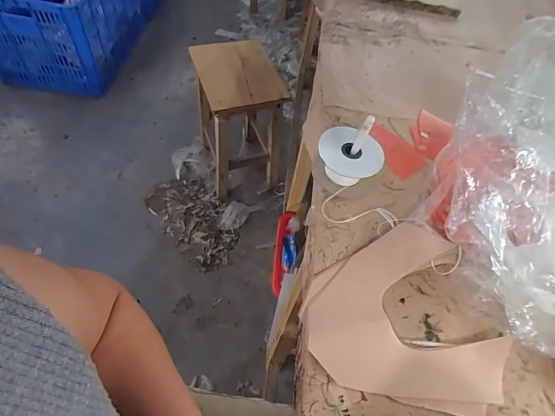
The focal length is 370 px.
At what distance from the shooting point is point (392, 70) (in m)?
0.714

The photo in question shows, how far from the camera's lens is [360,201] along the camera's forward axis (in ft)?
1.720

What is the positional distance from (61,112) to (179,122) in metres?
0.476

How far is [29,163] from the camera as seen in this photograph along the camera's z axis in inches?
54.62

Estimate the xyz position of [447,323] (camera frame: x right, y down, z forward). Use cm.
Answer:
(20.3, 13.8, 43.7)

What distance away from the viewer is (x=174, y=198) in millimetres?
1368

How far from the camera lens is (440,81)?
2.337 ft

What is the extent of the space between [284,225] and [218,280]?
0.317 meters

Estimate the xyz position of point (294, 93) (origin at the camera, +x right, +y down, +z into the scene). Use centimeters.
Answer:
(8.2, -53.8, 174.6)

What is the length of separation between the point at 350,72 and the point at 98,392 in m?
0.622

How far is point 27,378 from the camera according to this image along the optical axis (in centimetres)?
21.5

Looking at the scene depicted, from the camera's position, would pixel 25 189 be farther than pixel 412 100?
Yes

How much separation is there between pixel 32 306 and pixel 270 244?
3.534 feet

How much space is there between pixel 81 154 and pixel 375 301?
137.4cm

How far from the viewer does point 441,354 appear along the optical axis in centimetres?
40.7

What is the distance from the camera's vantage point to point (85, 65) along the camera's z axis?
4.990 ft

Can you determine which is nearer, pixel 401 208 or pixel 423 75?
pixel 401 208

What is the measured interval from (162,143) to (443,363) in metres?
1.365

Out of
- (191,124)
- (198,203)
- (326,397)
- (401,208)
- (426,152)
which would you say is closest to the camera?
(326,397)

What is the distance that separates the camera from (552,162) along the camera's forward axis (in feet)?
1.321

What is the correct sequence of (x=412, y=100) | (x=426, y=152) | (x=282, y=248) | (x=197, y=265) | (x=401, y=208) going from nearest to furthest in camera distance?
(x=401, y=208) < (x=426, y=152) < (x=412, y=100) < (x=282, y=248) < (x=197, y=265)

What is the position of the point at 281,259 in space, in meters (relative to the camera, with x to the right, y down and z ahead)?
(0.012, 0.146, 1.043)

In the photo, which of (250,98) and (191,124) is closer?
(250,98)
